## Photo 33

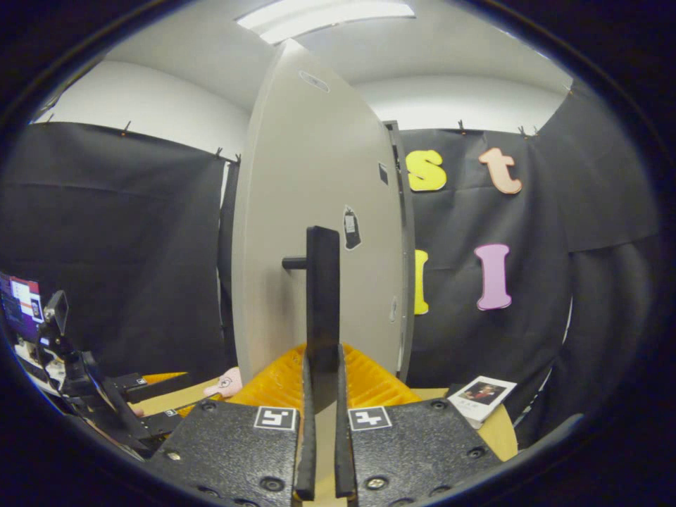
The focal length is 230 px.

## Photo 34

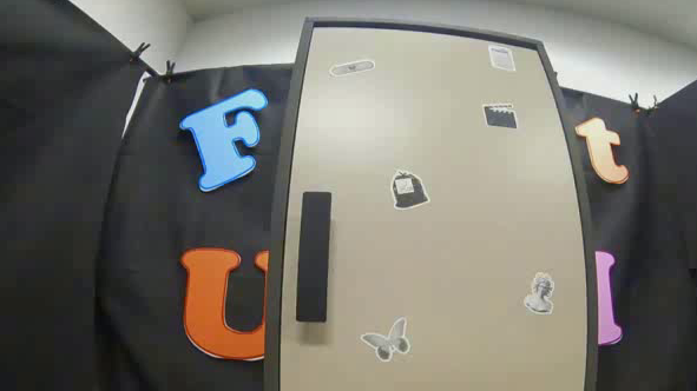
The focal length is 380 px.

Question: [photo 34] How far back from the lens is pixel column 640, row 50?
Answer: 57.9 inches

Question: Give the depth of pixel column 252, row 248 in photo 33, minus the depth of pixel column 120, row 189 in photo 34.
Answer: -30.8 inches

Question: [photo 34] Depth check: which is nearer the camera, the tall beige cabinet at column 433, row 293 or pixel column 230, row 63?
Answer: The tall beige cabinet at column 433, row 293

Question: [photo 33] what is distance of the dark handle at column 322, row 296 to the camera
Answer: 4.9 inches

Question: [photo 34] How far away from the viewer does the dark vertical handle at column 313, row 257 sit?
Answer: 15.2 inches

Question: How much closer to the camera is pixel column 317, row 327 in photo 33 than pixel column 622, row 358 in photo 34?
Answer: 24.3 inches

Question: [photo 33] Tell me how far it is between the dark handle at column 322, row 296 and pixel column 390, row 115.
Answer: 53.5 inches

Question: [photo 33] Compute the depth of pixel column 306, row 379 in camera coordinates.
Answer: 3.7 inches

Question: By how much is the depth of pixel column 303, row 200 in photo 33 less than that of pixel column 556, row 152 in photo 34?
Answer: 11.5 inches

